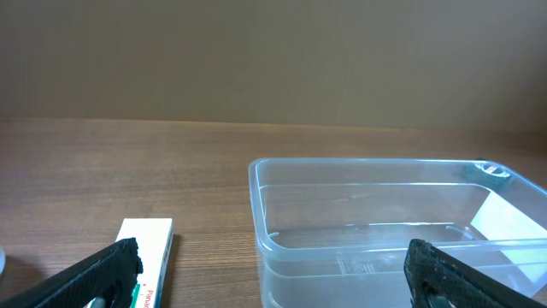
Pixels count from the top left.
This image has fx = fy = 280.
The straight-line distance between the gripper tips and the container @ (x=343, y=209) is 26.6 centimetres.
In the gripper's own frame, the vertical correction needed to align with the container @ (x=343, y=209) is 14.0 centimetres down.
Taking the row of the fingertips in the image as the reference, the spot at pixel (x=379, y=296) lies below it.
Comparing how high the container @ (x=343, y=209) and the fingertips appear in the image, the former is higher.
